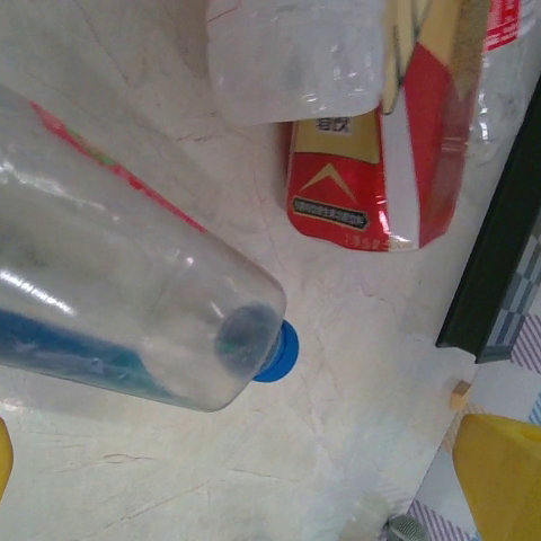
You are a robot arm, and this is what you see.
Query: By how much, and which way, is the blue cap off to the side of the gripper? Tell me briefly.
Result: My estimate is 2.2 cm to the right.
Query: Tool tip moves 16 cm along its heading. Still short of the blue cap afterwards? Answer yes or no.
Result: no
